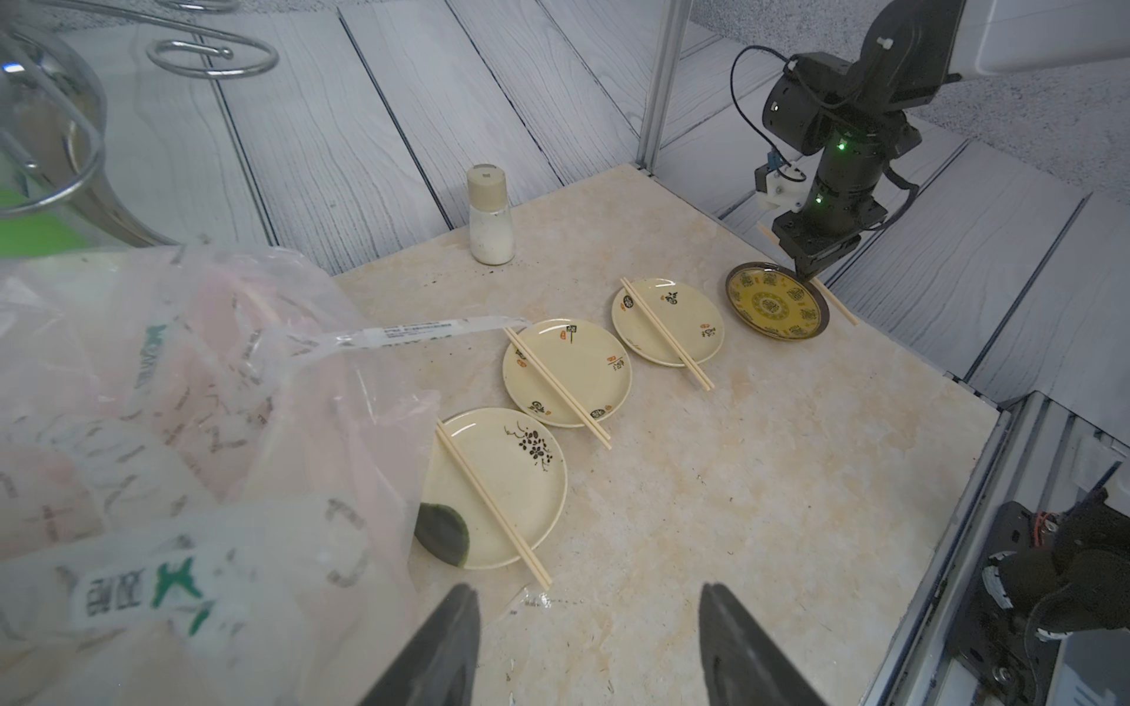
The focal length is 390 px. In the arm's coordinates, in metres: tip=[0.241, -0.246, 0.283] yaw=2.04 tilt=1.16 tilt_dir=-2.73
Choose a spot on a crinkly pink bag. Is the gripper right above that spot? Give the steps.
Crinkly pink bag: at (183, 378)
Where the gripper would land: (539, 682)
Error right in the picture ≈ -0.149 m
Error up in the picture ≈ 0.074 m
Picture right, in the arm's axes = (cos(yaw), sin(yaw)) = (cos(2.04), sin(2.04)) = (-0.452, 0.892)
Picture up, in the arm's axes = (-sin(yaw), cos(yaw)) = (-0.892, -0.452)
Move = error right × picture right + error up × picture up = -0.149 × (-0.452, 0.892) + 0.074 × (-0.892, -0.452) = (0.001, -0.166) m
Goal = tip + move = (0.241, -0.246) + (0.001, -0.166) = (0.242, -0.412) m
Length of the move = √(0.001² + (-0.166)²) = 0.166 m
Lined up (within 0.02 m)? 0.166 ≥ 0.02, so no
